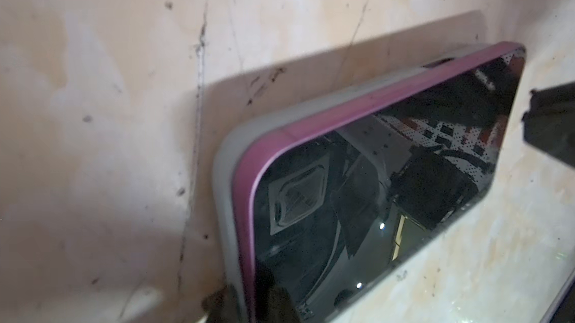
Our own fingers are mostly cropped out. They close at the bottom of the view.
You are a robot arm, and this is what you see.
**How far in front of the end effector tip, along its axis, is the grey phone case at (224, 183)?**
0.9 centimeters from the fingertips.

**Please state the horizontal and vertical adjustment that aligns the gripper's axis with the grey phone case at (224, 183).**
You'd move 0.6 centimeters to the left and 3.4 centimeters up.

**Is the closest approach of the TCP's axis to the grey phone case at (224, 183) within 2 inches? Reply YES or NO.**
YES

